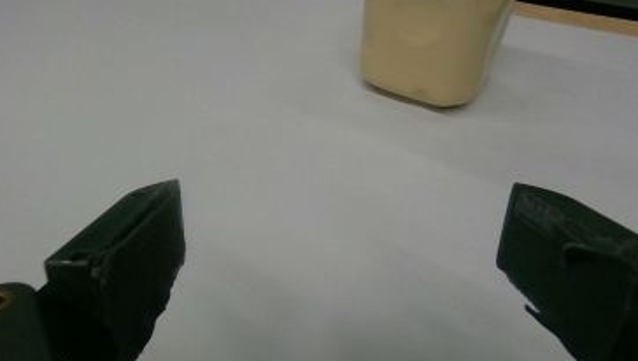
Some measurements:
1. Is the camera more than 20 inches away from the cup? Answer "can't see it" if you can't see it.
Nope.
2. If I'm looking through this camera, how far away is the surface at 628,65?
About 12.4 inches.
